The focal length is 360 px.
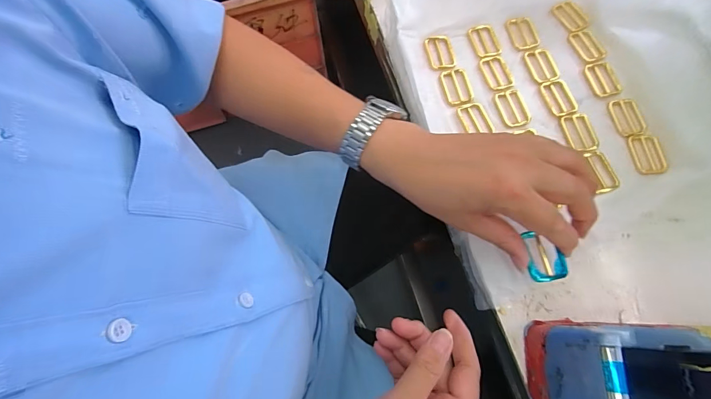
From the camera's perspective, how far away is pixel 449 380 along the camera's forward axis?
0.955ft

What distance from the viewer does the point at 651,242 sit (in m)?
0.358

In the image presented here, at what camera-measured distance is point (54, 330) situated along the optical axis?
150mm

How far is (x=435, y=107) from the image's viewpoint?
1.282ft

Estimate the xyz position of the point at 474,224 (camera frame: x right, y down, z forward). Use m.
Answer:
(0.098, 0.021, 0.302)

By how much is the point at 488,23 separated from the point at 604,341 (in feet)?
1.191

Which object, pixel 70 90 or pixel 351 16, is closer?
pixel 70 90

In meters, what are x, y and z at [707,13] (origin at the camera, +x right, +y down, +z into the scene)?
(0.407, -0.215, 0.421)

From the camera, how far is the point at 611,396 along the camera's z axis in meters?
0.232

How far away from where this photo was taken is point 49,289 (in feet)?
0.495

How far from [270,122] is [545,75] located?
314 millimetres

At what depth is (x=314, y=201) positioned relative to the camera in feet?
1.519

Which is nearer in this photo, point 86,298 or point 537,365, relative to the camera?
point 86,298

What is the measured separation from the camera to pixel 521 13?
0.445m

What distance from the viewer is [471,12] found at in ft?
1.422

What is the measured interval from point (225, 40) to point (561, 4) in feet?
1.302

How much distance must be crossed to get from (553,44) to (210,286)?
17.87 inches

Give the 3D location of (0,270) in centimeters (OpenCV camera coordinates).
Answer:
(-13.4, 2.7, 13.8)

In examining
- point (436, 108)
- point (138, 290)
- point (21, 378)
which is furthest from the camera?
point (436, 108)

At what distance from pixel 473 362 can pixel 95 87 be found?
1.054ft

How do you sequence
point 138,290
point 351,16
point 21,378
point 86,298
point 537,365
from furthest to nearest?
point 351,16 → point 537,365 → point 138,290 → point 86,298 → point 21,378

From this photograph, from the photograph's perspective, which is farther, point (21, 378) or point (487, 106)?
point (487, 106)

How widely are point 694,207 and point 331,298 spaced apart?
0.378 meters
